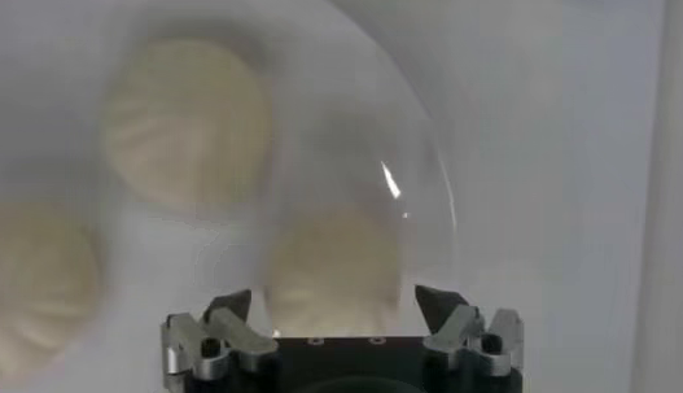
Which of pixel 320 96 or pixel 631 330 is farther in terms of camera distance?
pixel 631 330

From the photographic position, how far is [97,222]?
7.94 inches

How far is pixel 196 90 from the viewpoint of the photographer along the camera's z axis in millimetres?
214

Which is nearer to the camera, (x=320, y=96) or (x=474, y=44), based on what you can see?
(x=320, y=96)

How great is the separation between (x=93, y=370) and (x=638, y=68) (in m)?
0.428

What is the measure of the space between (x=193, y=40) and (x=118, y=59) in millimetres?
37

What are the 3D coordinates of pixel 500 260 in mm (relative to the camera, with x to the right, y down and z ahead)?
(112, 45, 306)

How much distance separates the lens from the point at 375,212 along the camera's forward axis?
253 mm

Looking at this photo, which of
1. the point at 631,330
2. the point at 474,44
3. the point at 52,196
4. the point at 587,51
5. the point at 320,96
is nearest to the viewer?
the point at 52,196

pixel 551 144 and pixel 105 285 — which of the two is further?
pixel 551 144

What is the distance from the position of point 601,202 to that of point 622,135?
0.184 ft

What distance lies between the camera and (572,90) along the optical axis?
12.79 inches

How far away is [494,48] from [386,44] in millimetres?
83

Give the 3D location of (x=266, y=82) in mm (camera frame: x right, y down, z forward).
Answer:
(-41, -61, 229)

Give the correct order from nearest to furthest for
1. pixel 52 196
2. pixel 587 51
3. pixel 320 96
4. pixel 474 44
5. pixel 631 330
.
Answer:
1. pixel 52 196
2. pixel 320 96
3. pixel 474 44
4. pixel 587 51
5. pixel 631 330

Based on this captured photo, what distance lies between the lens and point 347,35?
22.8cm

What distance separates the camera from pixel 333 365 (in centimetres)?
15.1

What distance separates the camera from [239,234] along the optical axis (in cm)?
22.8

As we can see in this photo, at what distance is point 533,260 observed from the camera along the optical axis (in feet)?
1.045

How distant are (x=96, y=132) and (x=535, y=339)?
0.323m

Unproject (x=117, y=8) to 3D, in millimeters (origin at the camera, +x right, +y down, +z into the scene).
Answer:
(-104, -87, 192)

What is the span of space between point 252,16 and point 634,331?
38.3cm

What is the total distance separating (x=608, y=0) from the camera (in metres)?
0.333
